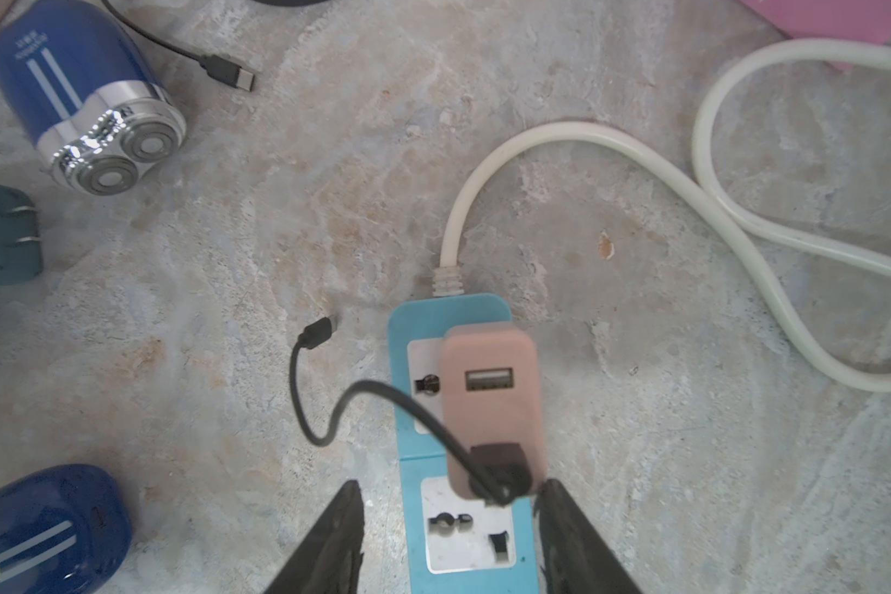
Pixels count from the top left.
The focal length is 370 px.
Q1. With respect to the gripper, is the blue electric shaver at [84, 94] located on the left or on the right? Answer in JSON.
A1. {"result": "left"}

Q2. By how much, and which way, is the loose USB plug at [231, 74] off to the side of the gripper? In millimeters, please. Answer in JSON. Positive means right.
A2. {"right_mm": -105}

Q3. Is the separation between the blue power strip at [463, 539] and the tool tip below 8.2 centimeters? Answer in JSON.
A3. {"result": true}

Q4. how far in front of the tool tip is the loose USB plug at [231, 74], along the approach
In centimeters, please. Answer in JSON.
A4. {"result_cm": 13.4}

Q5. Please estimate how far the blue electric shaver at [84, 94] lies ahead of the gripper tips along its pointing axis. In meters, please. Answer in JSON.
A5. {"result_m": 0.099}

